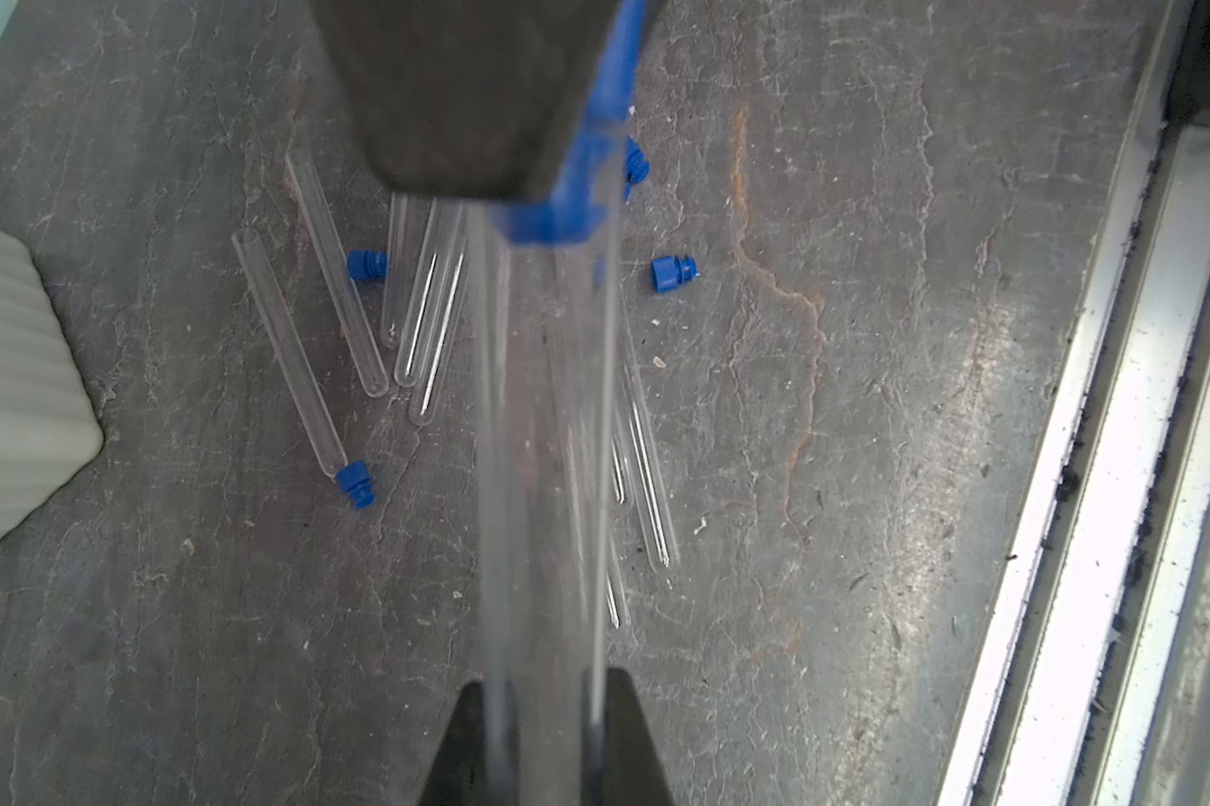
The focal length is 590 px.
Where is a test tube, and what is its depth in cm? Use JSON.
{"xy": [323, 233], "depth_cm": 34.2}
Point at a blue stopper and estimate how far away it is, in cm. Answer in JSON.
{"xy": [352, 479], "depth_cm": 29.6}
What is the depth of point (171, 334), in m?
0.355
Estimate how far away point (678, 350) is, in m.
0.283
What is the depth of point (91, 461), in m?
0.351
